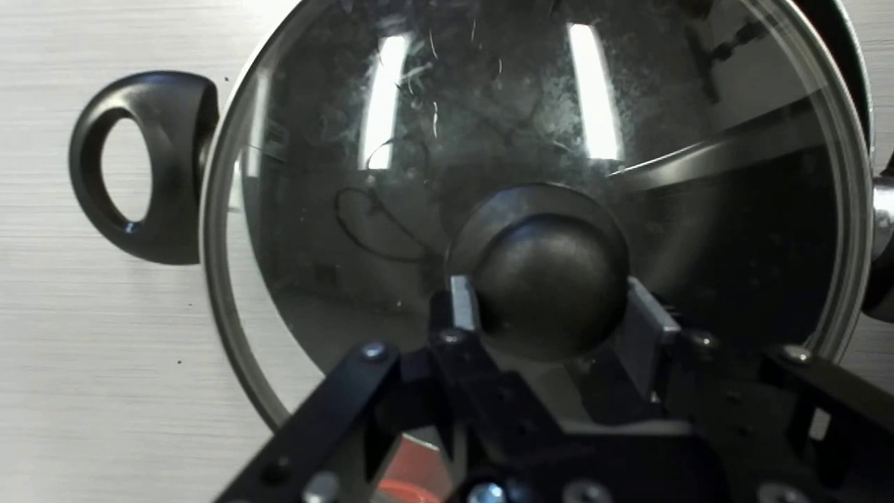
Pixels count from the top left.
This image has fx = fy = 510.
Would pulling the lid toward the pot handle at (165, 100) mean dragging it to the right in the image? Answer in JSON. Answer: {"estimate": "no"}
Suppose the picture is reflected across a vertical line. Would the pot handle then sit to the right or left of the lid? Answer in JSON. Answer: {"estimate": "right"}
